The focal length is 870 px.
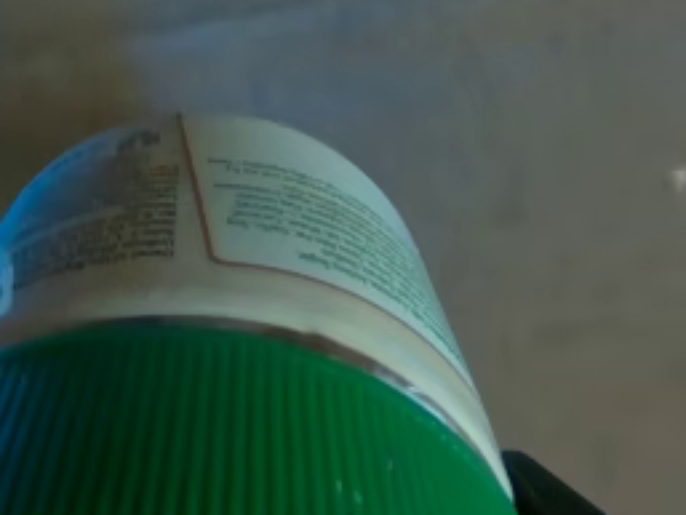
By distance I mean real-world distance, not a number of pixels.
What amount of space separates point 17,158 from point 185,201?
0.119 metres

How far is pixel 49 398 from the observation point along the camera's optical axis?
2.62 inches

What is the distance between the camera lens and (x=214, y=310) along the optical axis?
0.075m

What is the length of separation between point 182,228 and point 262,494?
3.2cm

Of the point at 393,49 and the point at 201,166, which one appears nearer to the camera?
the point at 201,166

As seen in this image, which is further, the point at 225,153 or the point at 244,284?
the point at 225,153

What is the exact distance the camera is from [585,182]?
16.9 cm

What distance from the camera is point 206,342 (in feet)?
0.236

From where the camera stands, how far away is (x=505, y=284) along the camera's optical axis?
18.2cm

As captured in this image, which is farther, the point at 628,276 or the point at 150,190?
the point at 628,276

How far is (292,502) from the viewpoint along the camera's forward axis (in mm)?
62

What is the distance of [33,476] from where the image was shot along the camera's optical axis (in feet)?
0.199

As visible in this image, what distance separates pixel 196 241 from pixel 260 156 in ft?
0.074

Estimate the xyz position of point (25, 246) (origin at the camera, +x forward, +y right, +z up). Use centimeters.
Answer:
(8.8, -3.4, 0.1)

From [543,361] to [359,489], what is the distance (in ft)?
0.417

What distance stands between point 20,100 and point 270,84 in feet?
0.195

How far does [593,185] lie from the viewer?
0.169 metres

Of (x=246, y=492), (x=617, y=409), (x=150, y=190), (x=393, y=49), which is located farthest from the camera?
(x=617, y=409)

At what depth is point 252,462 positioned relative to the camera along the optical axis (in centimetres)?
6.4

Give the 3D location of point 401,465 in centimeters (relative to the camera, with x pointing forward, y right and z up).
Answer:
(7.1, 0.4, -1.6)

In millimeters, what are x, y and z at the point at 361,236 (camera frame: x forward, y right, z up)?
(100, 2, 3)

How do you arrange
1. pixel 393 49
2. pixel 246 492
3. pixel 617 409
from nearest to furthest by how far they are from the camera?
1. pixel 246 492
2. pixel 393 49
3. pixel 617 409
